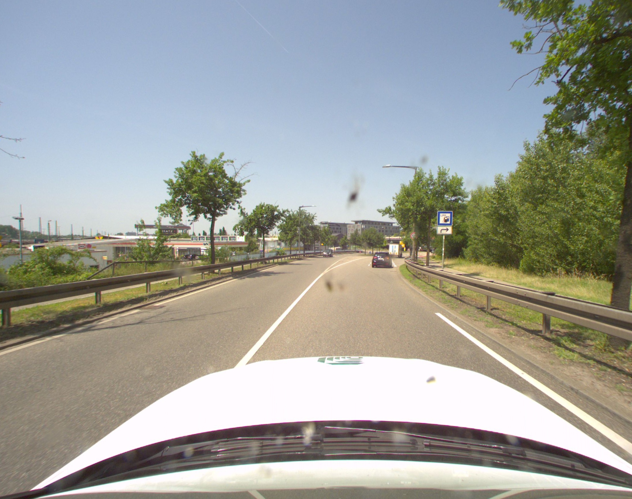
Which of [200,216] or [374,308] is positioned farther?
[200,216]

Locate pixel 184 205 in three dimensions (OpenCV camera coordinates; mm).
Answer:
(-7054, -2339, 15722)

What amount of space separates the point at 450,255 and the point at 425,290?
38024 mm

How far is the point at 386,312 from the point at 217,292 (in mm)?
6467

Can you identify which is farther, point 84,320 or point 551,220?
point 551,220

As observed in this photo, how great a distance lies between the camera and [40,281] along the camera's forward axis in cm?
1034

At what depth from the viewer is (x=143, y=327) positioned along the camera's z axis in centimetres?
592

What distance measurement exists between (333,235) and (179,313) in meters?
71.5

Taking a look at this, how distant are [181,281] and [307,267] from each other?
12917 millimetres

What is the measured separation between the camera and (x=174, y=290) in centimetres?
1006

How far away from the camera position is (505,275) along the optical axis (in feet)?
46.3

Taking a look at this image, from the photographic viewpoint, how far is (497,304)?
711 cm

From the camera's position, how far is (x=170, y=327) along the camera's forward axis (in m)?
5.92

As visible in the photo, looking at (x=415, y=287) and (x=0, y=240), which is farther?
(x=0, y=240)

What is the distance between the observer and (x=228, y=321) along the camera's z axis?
639 centimetres

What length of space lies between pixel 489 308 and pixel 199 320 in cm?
677

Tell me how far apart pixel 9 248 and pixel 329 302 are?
1178cm

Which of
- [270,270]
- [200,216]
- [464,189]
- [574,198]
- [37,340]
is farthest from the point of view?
[270,270]

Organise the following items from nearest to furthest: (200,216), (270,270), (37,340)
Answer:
(37,340) → (200,216) → (270,270)

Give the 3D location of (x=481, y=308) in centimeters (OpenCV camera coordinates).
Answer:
(409, 143, 658)

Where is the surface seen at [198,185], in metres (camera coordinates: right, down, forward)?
(-5.63, -3.02, 13.96)

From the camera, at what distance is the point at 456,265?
25.4m

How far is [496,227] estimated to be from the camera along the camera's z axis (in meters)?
16.8
